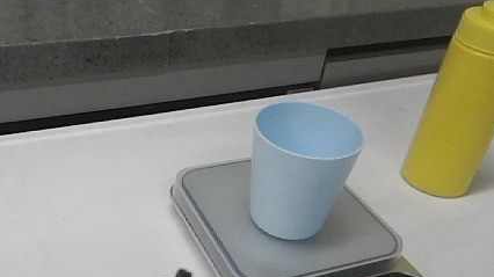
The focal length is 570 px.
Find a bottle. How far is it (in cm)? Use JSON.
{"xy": [493, 45], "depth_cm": 43.6}
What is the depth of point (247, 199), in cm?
46.1
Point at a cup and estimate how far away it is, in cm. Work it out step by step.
Pixel: (307, 145)
Edge pixels: (299, 239), (311, 104)
Span in pixels = √((311 - 299)² + (239 - 104)²) = 136 px
Physical span ≈ 10.0 cm
Depth = focal length × physical span / span in pixels = 570 × 10.0 / 136 = 41.9 cm
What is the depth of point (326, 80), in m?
0.724
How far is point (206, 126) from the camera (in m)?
0.623
